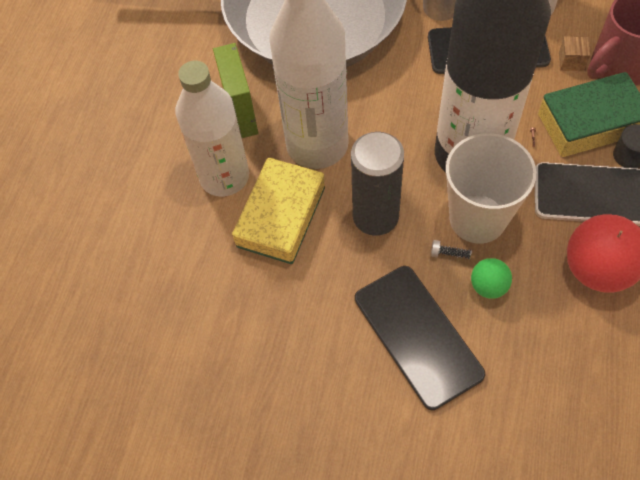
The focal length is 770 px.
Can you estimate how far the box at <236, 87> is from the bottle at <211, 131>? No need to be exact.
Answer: 10 centimetres
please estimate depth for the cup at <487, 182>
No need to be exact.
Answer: 86 centimetres
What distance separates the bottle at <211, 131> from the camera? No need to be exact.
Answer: 79 centimetres
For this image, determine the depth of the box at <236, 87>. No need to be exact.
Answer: 87 centimetres
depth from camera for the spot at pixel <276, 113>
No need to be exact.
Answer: 96 centimetres
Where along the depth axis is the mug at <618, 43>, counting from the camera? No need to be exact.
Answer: 89 centimetres
